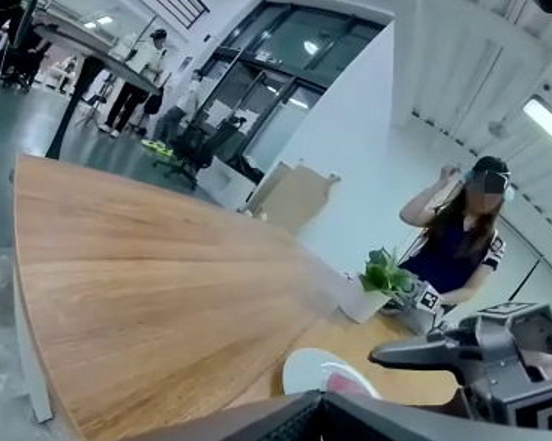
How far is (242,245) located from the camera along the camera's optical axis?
0.542 meters

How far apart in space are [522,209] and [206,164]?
15.007 feet

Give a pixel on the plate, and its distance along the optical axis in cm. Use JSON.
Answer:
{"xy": [309, 371], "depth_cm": 21.5}

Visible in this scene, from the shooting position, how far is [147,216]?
1.260 ft

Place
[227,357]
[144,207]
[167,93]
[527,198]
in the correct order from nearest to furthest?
[227,357]
[144,207]
[527,198]
[167,93]

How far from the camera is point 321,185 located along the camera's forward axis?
3.271m

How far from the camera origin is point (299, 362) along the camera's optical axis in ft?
0.727

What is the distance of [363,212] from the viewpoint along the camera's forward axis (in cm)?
301.6

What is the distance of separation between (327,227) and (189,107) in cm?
409.4

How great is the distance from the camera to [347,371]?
9.60 inches

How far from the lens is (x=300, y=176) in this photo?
3405 mm

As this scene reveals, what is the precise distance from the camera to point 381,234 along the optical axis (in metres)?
2.867

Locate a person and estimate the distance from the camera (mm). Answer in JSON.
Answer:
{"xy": [458, 228], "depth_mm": 791}

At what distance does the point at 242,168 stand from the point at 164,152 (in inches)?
55.78

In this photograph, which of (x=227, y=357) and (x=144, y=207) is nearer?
(x=227, y=357)

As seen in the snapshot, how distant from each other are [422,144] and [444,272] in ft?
8.962

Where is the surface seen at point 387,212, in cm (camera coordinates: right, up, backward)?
(149.7, 16.1, -287.9)

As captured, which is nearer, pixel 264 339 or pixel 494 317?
pixel 494 317

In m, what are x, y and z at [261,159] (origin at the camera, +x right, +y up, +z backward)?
(-0.266, 1.097, -4.227)
